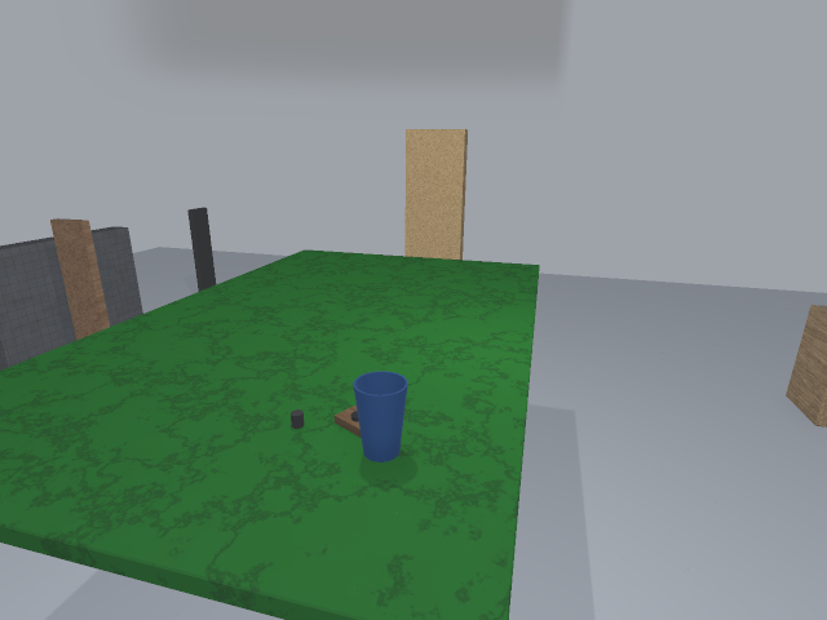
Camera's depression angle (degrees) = 18
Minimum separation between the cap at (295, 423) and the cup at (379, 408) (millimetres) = 115
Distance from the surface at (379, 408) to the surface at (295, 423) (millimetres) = 188
